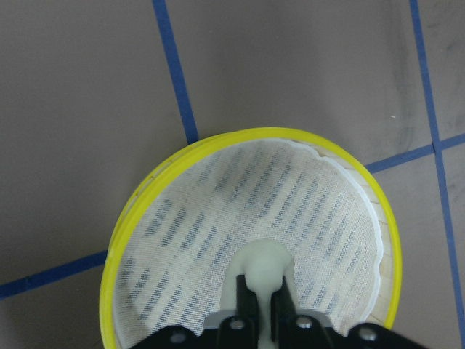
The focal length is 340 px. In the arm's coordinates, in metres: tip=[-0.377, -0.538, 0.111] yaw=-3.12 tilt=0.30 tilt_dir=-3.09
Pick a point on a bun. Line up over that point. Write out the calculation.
Bun: pixel (265, 263)
Where the gripper would land: (219, 247)
Gap right in the picture ≈ 0.001 m
Gap up in the picture ≈ 0.017 m, ignoring height (the point only appears below the landing spot because of the viewpoint)
Picture right, in the arm's axes = (cos(yaw), sin(yaw)) = (cos(-3.12), sin(-3.12)) = (-1.000, -0.022)
Picture up, in the arm's axes = (-sin(yaw), cos(yaw)) = (0.022, -1.000)
Move = gap right × picture right + gap up × picture up = 0.001 × (-1.000, -0.022) + 0.017 × (0.022, -1.000) = (-0.001, -0.017) m
Goal = tip + move = (-0.377, -0.538) + (-0.001, -0.017) = (-0.378, -0.555) m
Length of the move = √((-0.001)² + (-0.017)²) = 0.017 m
Lined up already (within 0.02 m)? 0.017 < 0.02, so yes
